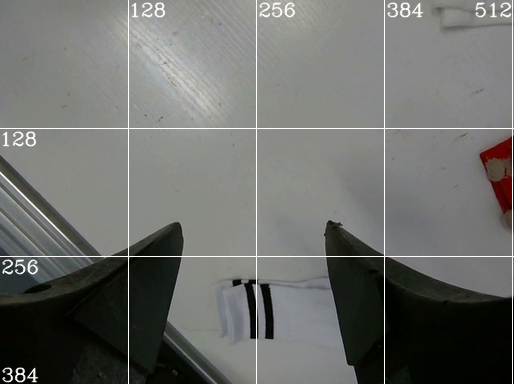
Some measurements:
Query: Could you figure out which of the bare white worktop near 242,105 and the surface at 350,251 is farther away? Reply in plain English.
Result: In terms of distance to the camera, between the bare white worktop near 242,105 and the surface at 350,251 the larger belongs to the bare white worktop near 242,105.
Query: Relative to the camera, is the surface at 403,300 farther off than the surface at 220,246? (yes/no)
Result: No.
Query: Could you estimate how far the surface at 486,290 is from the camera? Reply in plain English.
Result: The estimated depth of the surface at 486,290 from the camera is 0.296m.
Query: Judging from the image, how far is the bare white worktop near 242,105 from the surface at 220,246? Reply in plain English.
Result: A string stretched from the bare white worktop near 242,105 to the surface at 220,246 would measure 0.148m.
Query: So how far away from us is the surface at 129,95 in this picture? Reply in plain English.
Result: Looking through the camera, the surface at 129,95 is about 0.307m away.
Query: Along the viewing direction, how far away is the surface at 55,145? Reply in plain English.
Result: The distance between the lens and the surface at 55,145 is 0.342m.
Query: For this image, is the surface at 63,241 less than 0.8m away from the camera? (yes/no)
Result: Yes.
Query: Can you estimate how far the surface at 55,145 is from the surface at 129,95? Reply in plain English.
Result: The surface at 55,145 lies at a distance from the surface at 129,95 of about 0.111m.
